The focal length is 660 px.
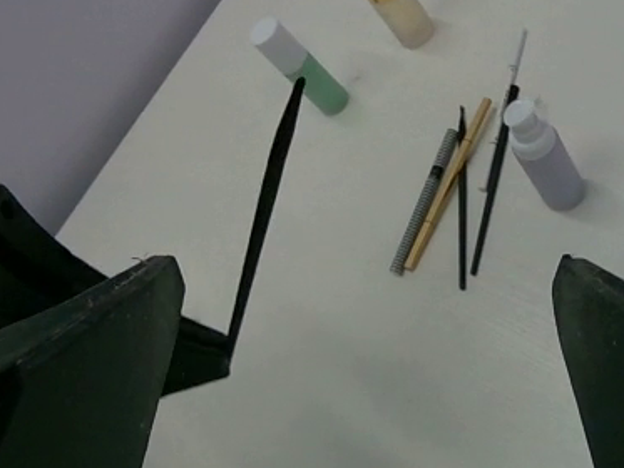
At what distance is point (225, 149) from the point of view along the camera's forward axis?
699 millimetres

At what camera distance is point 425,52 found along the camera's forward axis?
0.593 m

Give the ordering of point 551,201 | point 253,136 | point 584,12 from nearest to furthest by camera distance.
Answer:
point 551,201
point 584,12
point 253,136

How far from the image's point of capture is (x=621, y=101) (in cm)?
46.3

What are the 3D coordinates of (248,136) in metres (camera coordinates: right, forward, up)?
(-0.065, 0.687, 0.102)

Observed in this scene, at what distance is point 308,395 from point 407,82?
0.285 metres

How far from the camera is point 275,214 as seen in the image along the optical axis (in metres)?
0.619

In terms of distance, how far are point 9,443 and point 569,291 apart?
102mm

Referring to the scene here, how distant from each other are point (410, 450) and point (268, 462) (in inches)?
4.71

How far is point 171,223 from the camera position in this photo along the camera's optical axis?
2.293ft

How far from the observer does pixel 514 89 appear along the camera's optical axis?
51.9cm

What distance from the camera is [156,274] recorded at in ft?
0.446

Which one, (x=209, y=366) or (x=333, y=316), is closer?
(x=209, y=366)

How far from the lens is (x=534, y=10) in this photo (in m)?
0.540

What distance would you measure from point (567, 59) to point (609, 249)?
169mm

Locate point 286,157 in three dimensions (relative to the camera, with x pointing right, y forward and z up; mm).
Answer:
(-23, 640, 74)

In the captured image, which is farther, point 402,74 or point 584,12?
point 402,74
